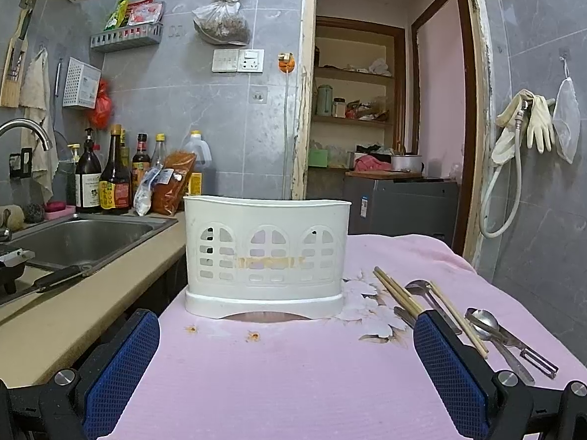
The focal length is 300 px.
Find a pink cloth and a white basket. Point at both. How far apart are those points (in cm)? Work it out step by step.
Pink cloth: at (300, 426), depth ≈ 17.4 cm
White basket: at (253, 254), depth ≈ 30.8 cm
Offset across the image ≈ 11.6 cm
Depth offset = 30.8 - 17.4 = 13.4 cm
Distance = √(offset across the image² + depth offset²) = √(11.6² + 13.4²) = 17.7 cm
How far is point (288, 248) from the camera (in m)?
0.311
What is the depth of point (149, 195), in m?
0.822
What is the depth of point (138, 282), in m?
0.377
